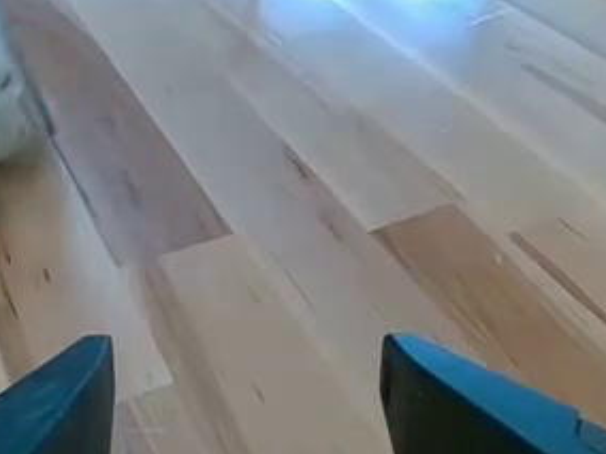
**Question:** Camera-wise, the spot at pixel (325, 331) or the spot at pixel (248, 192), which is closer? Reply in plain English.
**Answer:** Between the spot at pixel (325, 331) and the spot at pixel (248, 192), the one that comes first in depth is the spot at pixel (325, 331).

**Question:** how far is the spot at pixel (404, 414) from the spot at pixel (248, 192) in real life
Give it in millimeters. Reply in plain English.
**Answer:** Measured point to point, the spot at pixel (248, 192) and the spot at pixel (404, 414) are 172mm apart.

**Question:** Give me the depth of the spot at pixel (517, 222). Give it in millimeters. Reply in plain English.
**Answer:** The spot at pixel (517, 222) lies at roughly 267mm from the camera.

